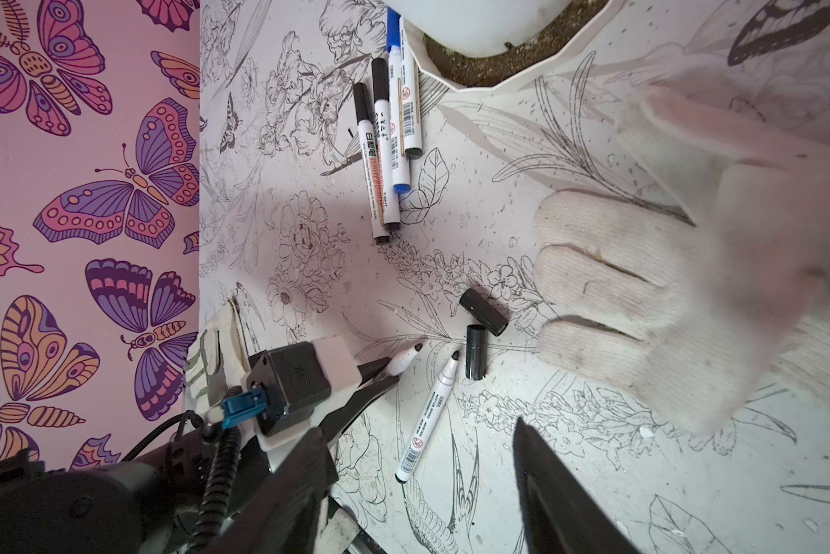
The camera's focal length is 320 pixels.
<question>Pick the caps as your reference: is the white knitted glove to the left or to the right in the frame?</question>
<answer>Right.</answer>
<question>Using the caps as the baseline, is the white knitted glove closer to the camera or farther from it?</question>
<answer>Closer.</answer>
